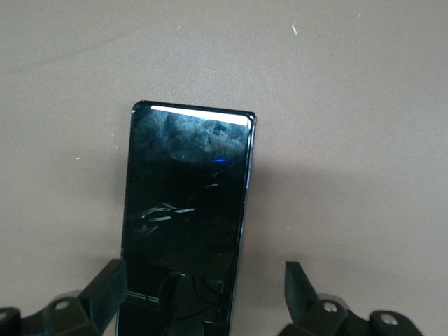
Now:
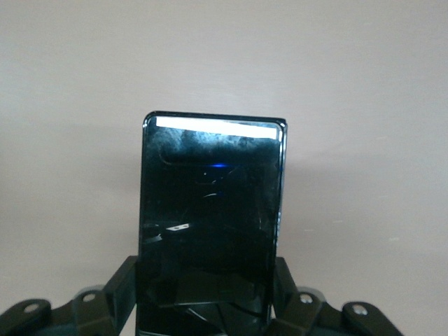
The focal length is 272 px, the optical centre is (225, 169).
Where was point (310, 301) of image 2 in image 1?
on the gripper
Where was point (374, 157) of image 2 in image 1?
[164, 59]
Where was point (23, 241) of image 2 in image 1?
out of view
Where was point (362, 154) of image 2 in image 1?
[147, 53]
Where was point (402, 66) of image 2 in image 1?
out of view
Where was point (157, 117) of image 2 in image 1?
moved
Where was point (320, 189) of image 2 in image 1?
[88, 101]
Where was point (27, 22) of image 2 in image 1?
out of view
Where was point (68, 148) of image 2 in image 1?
out of view
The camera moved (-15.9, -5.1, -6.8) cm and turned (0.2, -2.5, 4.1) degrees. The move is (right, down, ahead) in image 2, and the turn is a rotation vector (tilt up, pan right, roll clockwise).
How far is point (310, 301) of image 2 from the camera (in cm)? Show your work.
Same point in image 1: it moves with the camera, so can't triangulate
Depth ≈ 10.8 cm
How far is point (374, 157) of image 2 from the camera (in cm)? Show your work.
Same point in image 1: (164, 59)
Lens distortion: small
Without the rotation = (164, 59) rotated by (-0.2, 2.5, -4.1) degrees = (169, 65)
Disparity in x = 169 - 374 = -205 px
Pixels from centre = 169 - 225 = -56 px
Depth = (focal length * move right - pixels from centre * move ahead) / disparity = (272 * (-15.9) - (-56) * (-6.8)) / (-205) = (-4324.8 - 380.8) / (-205) = -4705.6 / (-205) = 23.0 cm
